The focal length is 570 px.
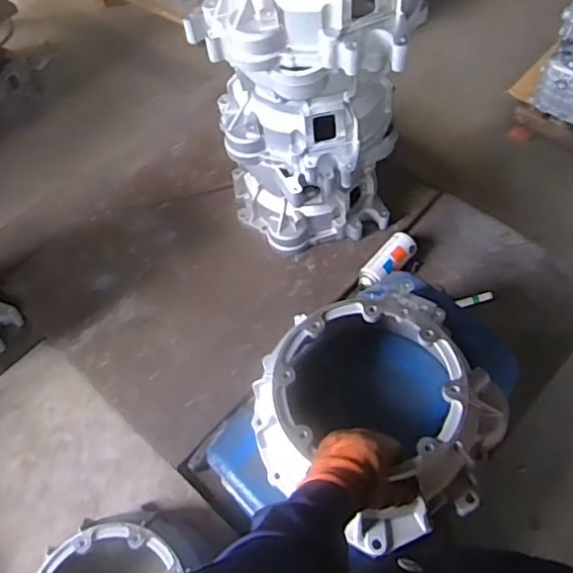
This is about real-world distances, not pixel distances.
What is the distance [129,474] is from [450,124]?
1.884m

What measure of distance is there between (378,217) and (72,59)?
6.447 ft

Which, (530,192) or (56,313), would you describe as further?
(530,192)

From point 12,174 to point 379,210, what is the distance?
1.336 m

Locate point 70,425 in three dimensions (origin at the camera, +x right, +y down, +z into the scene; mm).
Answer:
(-433, 279, 1146)

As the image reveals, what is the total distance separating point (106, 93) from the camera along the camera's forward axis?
2332 mm

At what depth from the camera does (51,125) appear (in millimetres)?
2259

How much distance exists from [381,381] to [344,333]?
0.299 ft

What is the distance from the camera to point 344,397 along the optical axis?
851mm

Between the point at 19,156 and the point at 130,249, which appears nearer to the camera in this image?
the point at 130,249

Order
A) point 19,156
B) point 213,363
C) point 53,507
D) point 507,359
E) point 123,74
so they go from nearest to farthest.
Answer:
point 507,359, point 53,507, point 213,363, point 19,156, point 123,74

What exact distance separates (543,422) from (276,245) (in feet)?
2.758

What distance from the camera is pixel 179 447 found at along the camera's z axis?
1073 millimetres

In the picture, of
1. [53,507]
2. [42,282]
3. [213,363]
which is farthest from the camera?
[42,282]

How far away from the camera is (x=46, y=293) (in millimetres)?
1301

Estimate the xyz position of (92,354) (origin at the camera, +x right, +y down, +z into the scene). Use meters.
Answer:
(-0.409, 0.143, 1.202)

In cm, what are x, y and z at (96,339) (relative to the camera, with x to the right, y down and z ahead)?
(-40.6, 11.2, 121.8)

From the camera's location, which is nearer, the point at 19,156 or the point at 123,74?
the point at 19,156

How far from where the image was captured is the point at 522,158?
2182mm

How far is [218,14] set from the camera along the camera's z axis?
2.949 feet

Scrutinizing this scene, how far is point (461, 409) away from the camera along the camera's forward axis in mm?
705

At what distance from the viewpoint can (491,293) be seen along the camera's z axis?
123.4 cm

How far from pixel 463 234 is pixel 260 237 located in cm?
47.3
